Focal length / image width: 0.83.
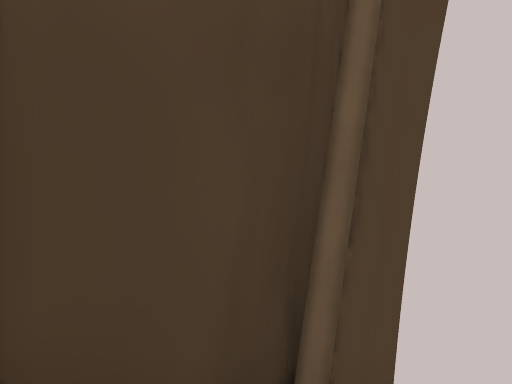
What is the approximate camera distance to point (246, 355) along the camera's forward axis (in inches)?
23.96

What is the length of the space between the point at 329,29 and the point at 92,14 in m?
1.015

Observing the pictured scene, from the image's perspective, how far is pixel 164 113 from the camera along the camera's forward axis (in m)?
0.259

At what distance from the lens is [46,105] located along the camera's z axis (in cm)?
16.3

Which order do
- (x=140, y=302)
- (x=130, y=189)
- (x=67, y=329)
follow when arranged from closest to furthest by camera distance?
(x=67, y=329) → (x=130, y=189) → (x=140, y=302)

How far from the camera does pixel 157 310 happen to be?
28.8 cm

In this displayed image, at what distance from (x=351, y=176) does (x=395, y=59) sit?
5.162ft

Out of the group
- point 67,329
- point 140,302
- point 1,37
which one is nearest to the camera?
point 1,37

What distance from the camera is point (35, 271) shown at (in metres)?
0.169

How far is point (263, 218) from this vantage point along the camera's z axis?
596mm

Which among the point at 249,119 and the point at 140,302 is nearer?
the point at 140,302

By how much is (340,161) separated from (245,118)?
121.0 cm

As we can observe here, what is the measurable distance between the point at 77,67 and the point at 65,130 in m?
0.027

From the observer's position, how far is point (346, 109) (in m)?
1.621

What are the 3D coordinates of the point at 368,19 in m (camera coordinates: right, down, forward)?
(0.433, -0.664, 1.647)

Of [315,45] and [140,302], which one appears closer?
[140,302]

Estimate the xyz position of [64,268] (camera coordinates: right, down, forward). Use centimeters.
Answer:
(-8.3, 3.3, 18.6)

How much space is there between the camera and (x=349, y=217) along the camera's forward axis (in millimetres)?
1569

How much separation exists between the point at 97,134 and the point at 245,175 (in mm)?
278

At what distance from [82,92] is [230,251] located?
29.1cm

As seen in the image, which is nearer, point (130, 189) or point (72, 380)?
point (72, 380)

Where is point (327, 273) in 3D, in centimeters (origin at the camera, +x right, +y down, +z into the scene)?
(26.1, 29.7, 156.1)

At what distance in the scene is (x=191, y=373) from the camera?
14.84 inches
